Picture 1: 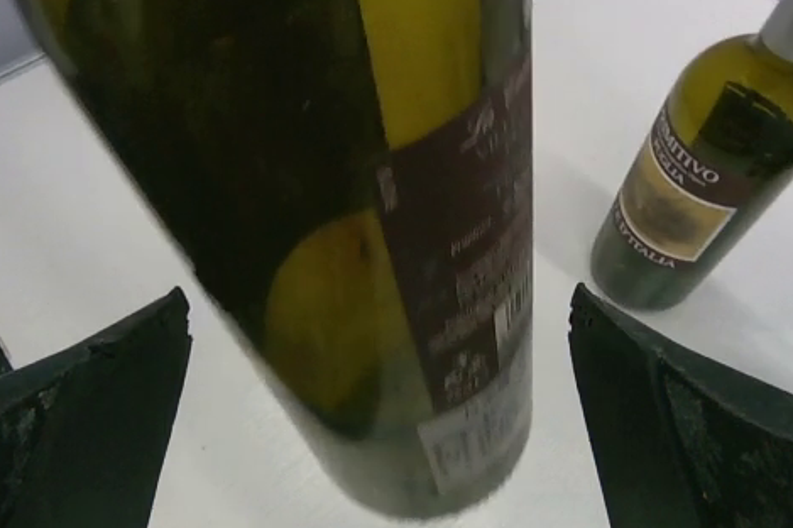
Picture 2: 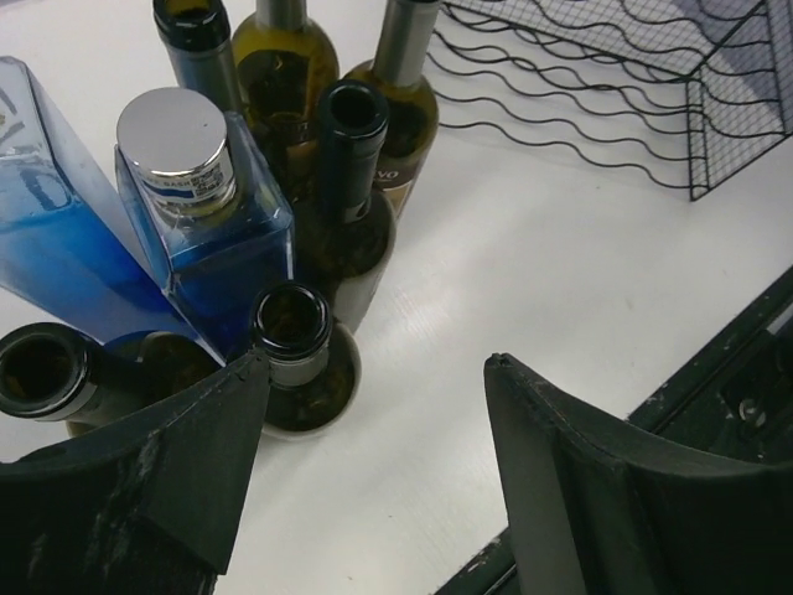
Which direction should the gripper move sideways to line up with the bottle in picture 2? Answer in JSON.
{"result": "left"}
